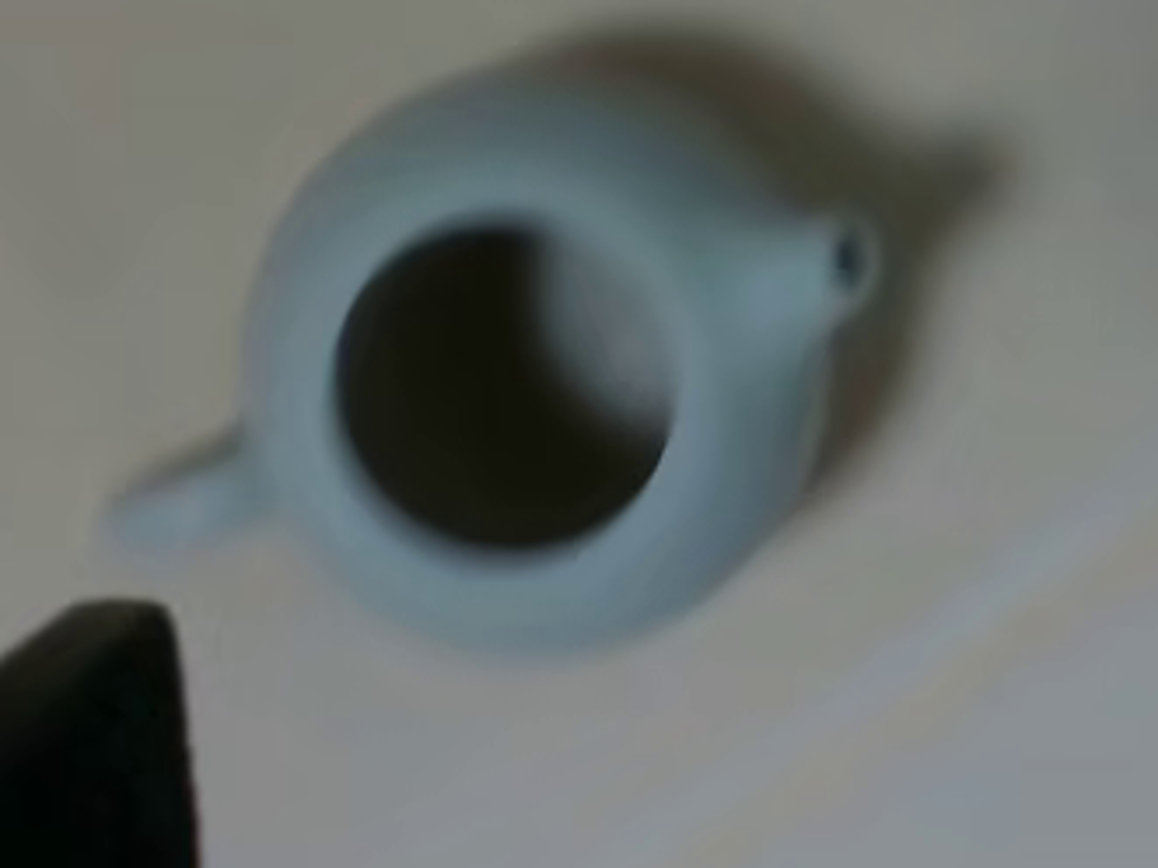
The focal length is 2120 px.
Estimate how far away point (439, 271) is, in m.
0.33
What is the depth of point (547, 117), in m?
0.31
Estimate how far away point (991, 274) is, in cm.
35.5
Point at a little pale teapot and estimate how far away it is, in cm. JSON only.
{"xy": [544, 316], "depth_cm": 34.5}
